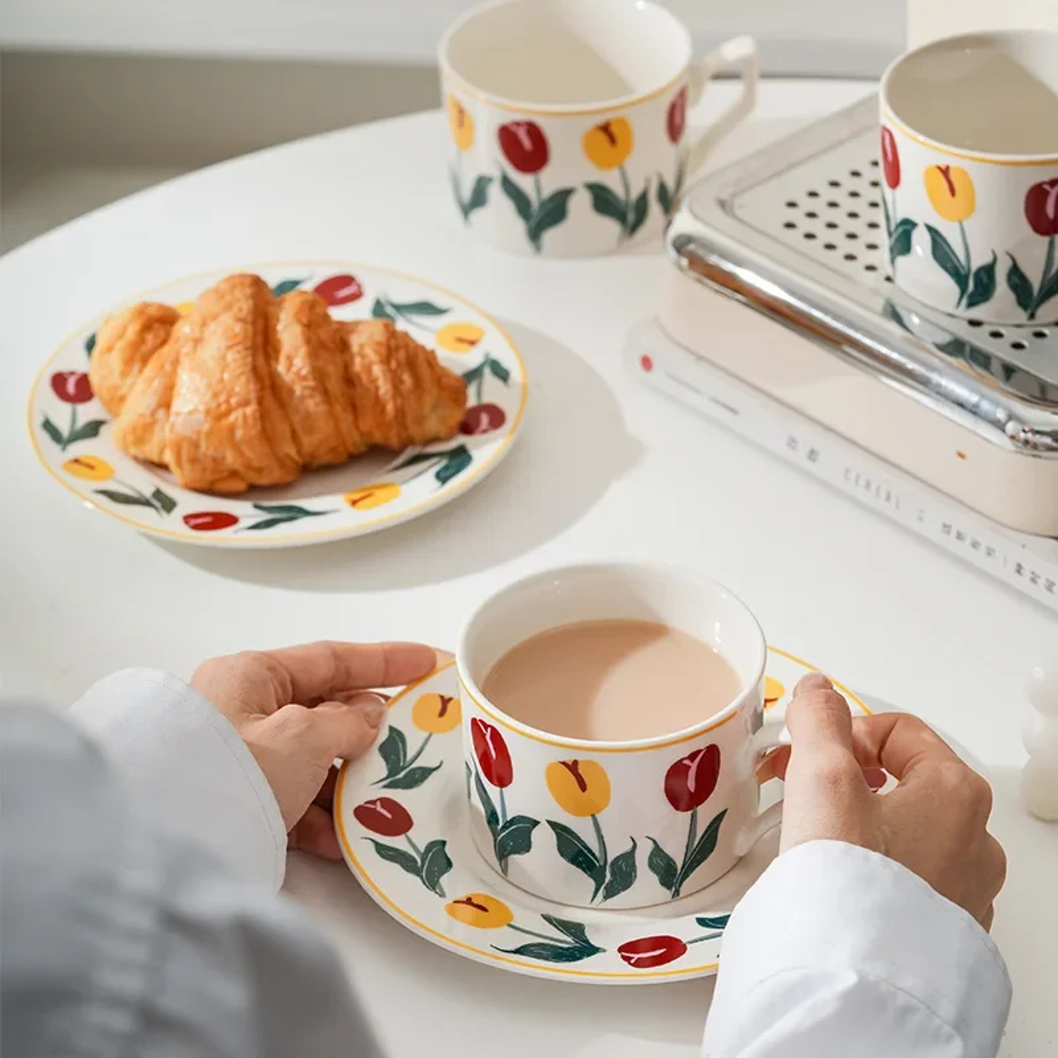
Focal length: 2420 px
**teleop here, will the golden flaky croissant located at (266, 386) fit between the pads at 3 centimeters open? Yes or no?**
No.

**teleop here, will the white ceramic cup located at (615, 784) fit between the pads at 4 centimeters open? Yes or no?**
No.

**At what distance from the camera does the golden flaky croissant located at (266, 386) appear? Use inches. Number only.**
31.8

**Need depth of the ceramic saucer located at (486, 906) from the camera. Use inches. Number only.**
25.0

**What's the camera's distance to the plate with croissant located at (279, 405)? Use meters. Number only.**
0.807

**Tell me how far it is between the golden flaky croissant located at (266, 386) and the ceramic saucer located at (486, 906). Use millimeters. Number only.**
238

